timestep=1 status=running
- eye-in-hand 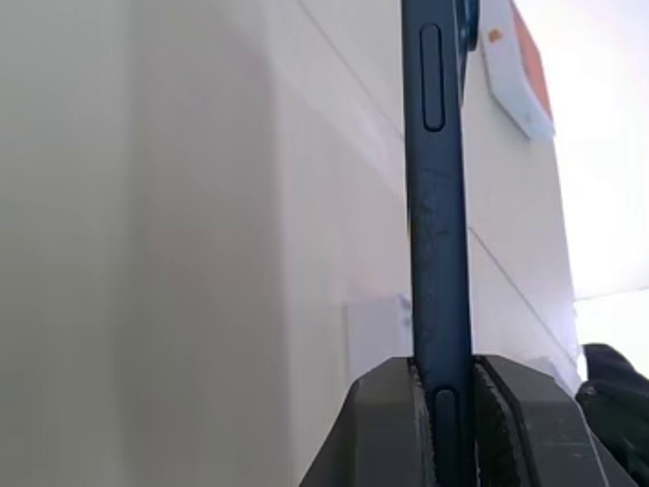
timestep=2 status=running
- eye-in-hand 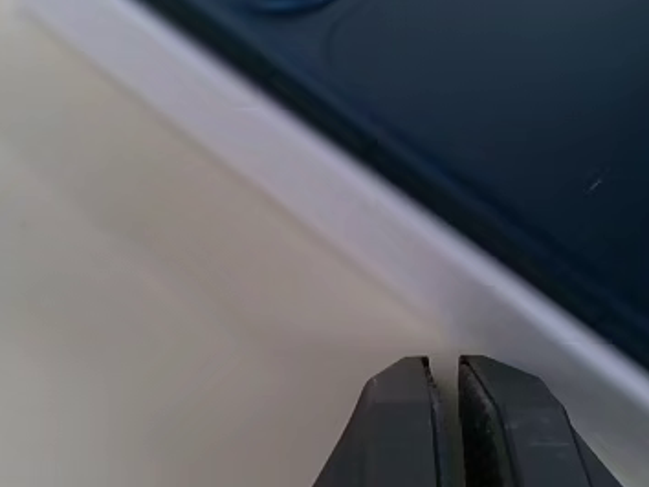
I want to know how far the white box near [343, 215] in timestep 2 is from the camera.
10.0 centimetres
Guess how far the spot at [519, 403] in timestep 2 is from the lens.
7.4 centimetres
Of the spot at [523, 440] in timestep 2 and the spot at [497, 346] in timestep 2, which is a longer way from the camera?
The spot at [497, 346] in timestep 2
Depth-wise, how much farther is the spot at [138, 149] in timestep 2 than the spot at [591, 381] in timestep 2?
3.3 centimetres
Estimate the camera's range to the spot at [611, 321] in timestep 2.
8.5 centimetres
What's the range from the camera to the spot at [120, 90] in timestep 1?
21.9 centimetres
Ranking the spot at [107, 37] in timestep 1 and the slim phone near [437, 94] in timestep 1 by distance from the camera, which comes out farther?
The spot at [107, 37] in timestep 1
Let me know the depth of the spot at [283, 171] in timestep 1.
29.5 centimetres
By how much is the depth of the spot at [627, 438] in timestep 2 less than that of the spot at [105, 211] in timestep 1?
11.3 centimetres
